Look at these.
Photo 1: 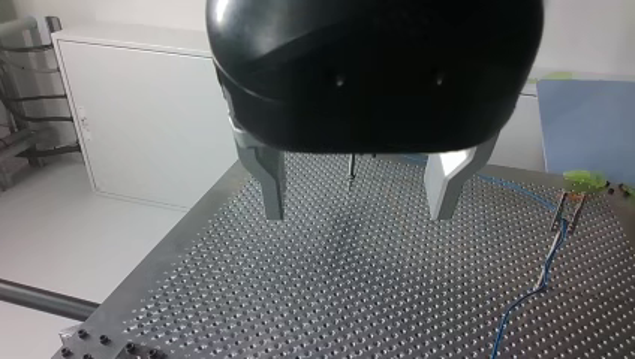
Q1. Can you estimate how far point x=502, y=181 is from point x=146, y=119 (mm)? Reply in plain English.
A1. The segment joining point x=146, y=119 and point x=502, y=181 has a length of 1368 mm.

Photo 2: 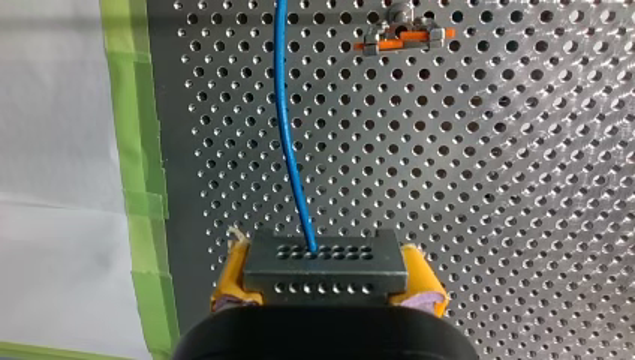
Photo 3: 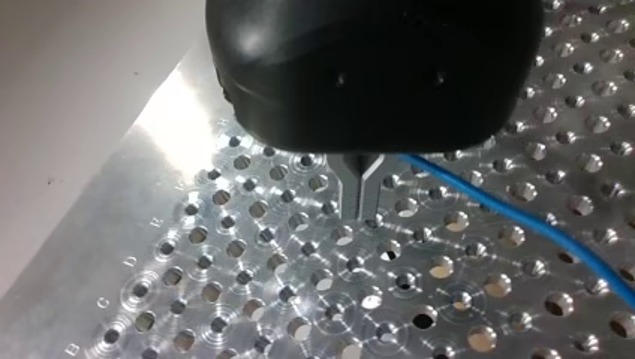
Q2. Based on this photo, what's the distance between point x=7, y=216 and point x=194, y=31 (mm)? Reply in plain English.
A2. The distance separating point x=7, y=216 and point x=194, y=31 is roughly 146 mm.

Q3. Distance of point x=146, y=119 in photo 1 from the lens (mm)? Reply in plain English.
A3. Relative to the camera, point x=146, y=119 in photo 1 sits at a depth of 1776 mm.

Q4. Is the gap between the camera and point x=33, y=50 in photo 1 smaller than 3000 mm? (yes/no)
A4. Yes.

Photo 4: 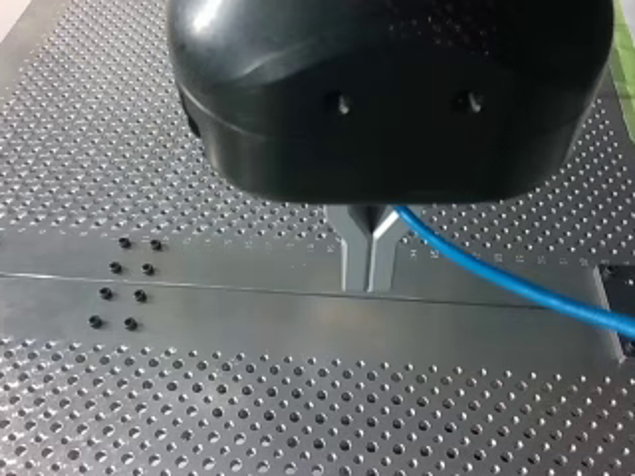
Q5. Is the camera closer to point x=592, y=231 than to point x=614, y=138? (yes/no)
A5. Yes.

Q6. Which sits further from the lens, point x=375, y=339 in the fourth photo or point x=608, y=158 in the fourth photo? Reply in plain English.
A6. Out of point x=608, y=158 in the fourth photo and point x=375, y=339 in the fourth photo, the one further from the camera is point x=608, y=158 in the fourth photo.

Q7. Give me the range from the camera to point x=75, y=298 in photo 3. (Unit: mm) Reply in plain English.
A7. In camera coordinates, point x=75, y=298 in photo 3 has a depth of 195 mm.

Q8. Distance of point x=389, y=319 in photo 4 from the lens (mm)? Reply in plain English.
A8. The scene depth at point x=389, y=319 in photo 4 is 524 mm.

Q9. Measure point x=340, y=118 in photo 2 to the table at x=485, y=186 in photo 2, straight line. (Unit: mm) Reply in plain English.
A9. The estimated distance from the table at x=485, y=186 in photo 2 to point x=340, y=118 in photo 2 is 132 mm.

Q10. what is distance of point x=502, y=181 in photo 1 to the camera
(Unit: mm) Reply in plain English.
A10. Looking through the camera, point x=502, y=181 in photo 1 is about 961 mm away.

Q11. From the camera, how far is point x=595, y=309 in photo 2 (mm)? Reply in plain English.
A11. As far as I can tell, point x=595, y=309 in photo 2 is 401 mm from the camera.

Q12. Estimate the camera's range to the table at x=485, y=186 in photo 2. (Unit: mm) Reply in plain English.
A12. The depth of the table at x=485, y=186 in photo 2 is 370 mm.

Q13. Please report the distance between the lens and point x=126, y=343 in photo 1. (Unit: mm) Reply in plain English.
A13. The range from the camera to point x=126, y=343 in photo 1 is 566 mm.

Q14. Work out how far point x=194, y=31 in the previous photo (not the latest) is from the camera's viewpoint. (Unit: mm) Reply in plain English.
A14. Point x=194, y=31 in the previous photo (not the latest) is at a depth of 281 mm.

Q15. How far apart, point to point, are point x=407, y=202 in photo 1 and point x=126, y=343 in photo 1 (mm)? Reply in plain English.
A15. A straight line from point x=407, y=202 in photo 1 to point x=126, y=343 in photo 1 would be 540 mm long.

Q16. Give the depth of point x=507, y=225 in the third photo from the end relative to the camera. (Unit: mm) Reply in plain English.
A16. Point x=507, y=225 in the third photo from the end lies at roughly 382 mm from the camera.

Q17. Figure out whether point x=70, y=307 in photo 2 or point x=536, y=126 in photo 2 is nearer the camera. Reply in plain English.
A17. Checking point x=536, y=126 in photo 2 against point x=70, y=307 in photo 2, the one with less depth is point x=536, y=126 in photo 2.

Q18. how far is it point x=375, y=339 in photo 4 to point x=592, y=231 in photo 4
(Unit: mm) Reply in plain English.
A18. Straight-line distance, point x=375, y=339 in photo 4 to point x=592, y=231 in photo 4: 254 mm.

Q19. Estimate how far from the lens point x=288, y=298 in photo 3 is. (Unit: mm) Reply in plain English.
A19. The image puts point x=288, y=298 in photo 3 at a depth of 176 mm.

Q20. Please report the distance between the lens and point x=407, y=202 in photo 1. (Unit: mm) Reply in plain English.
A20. The scene depth at point x=407, y=202 in photo 1 is 878 mm.

